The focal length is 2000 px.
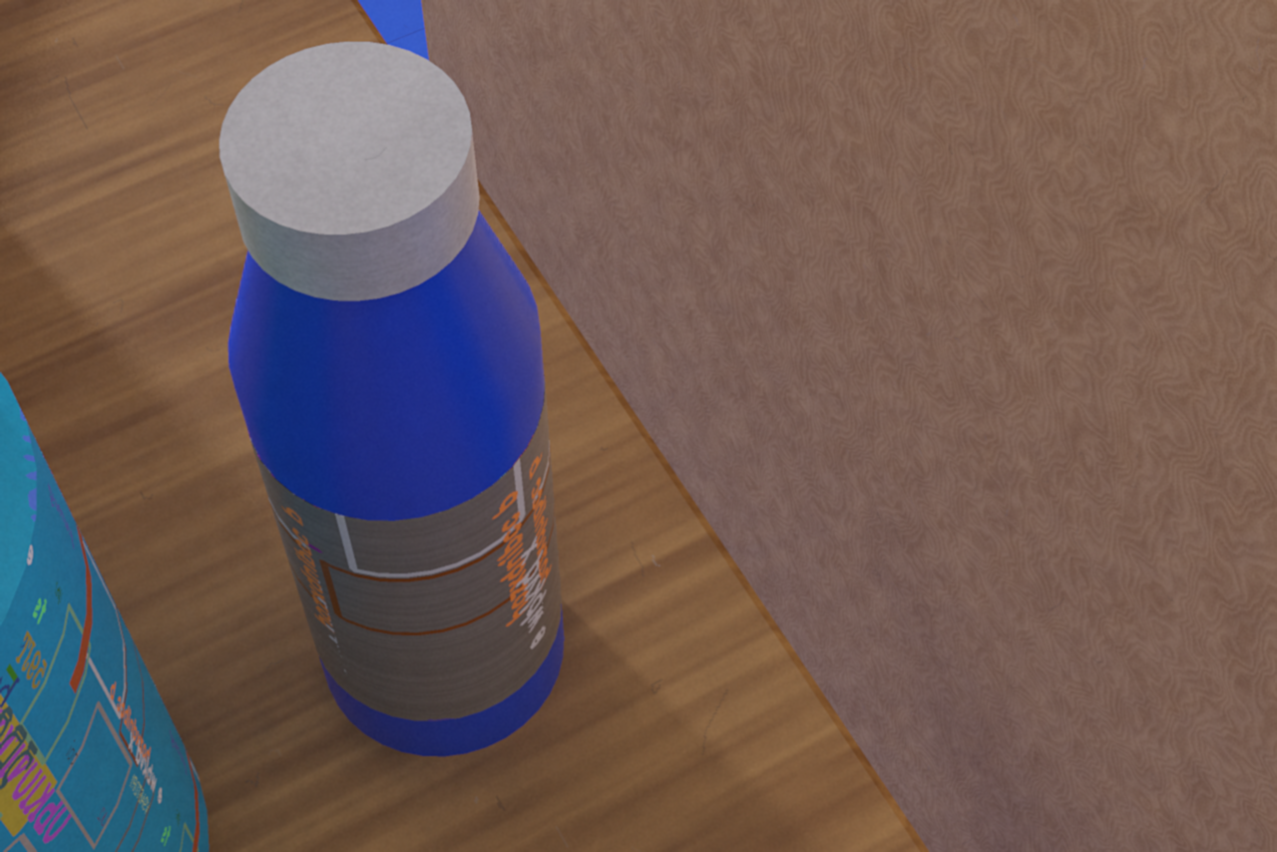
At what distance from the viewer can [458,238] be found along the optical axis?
0.799 ft

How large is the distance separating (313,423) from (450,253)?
0.032 metres

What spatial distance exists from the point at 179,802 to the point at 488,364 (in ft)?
0.312

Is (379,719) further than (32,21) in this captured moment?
No

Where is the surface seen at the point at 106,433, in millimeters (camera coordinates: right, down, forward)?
(-101, 1, 378)

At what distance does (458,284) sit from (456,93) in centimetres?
2.4

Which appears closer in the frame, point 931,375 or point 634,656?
point 634,656

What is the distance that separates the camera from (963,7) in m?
0.685

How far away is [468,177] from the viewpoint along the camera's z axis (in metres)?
0.240

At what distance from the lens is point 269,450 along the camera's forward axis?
270mm

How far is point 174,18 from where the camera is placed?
435 millimetres

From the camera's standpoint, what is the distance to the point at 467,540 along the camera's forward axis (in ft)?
0.932

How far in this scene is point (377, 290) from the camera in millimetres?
241

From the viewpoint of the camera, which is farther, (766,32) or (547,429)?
(766,32)

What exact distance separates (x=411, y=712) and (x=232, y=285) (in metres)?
0.110

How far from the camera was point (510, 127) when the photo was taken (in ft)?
4.111

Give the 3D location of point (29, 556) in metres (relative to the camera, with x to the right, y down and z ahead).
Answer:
(-0.071, 0.015, 0.233)

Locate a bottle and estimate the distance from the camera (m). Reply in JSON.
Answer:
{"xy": [394, 397], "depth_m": 0.255}
